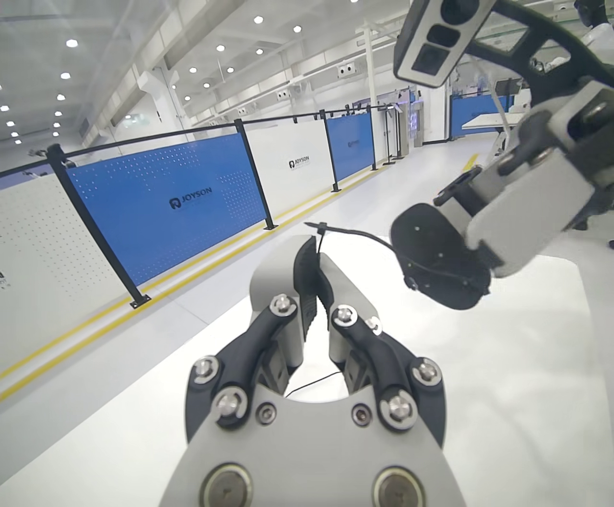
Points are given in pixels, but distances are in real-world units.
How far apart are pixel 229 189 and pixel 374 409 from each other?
2.518 metres

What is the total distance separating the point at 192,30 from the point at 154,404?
18.548ft

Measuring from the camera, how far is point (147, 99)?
4.568 metres

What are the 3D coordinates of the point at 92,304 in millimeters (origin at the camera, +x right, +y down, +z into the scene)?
(-1673, 381, 1654)

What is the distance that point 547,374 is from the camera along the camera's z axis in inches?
10.33

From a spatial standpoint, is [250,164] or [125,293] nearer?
[125,293]

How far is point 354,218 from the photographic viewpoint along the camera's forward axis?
2.589m

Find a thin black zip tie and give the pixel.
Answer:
(355, 231)

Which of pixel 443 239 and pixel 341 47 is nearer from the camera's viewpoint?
pixel 443 239

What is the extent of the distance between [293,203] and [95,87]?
502.8 cm

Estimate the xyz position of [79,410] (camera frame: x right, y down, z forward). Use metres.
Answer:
(-1.234, 0.829, 1.100)

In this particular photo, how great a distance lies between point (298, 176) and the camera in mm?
3048

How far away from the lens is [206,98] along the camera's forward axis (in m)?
5.489

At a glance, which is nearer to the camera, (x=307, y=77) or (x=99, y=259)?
(x=99, y=259)

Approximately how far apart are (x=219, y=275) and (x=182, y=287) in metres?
0.359

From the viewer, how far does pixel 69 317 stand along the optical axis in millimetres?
1561

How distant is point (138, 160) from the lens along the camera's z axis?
1729mm

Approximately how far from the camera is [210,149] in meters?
2.119
